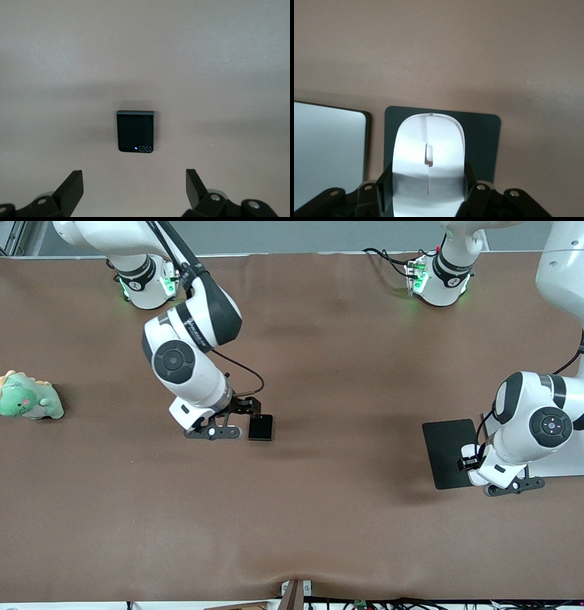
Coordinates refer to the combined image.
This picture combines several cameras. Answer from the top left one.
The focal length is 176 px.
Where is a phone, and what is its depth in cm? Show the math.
Pixel: (135, 131)
Edges: (134, 152), (135, 110)
Size in the image = sqrt((135 - 134)^2 + (152 - 110)^2) = 42 px
True size ≈ 8.4 cm
Depth = focal length * true size / size in the image = 176 * 8.4 / 42 = 35.2 cm
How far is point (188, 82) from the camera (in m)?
0.319
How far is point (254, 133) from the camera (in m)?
0.329
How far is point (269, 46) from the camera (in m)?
0.293
